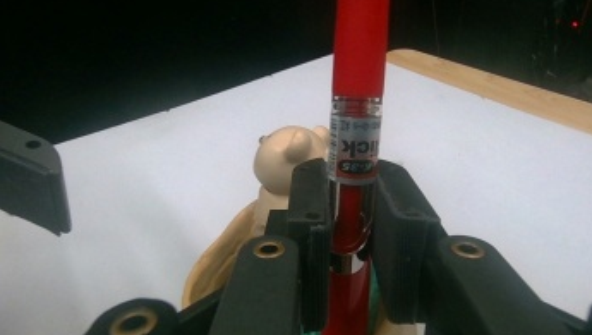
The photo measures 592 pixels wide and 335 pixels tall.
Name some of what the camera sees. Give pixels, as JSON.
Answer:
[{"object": "clear labelled band", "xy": [356, 145]}]

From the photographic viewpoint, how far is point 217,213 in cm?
25.1

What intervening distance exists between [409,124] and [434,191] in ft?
0.306

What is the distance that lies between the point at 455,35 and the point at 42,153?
1.438m

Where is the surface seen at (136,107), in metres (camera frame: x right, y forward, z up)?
(-0.360, 0.850, 0.136)

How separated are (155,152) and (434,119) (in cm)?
24.6

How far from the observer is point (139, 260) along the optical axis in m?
0.223

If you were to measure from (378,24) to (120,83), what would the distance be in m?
0.851

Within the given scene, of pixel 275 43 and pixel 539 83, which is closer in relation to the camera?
pixel 275 43

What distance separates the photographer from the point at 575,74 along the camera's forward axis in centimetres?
169.0

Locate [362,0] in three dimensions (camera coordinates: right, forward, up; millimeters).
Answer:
(12, 67, 30)

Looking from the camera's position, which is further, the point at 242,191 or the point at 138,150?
the point at 138,150

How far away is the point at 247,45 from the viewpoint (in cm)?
98.1

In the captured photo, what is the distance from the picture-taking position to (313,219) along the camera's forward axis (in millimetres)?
69

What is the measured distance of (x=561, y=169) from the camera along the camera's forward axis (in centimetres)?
25.5

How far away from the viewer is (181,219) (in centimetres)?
25.0

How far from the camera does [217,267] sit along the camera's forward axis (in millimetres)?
123

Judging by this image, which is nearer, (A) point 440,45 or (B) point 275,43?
(B) point 275,43
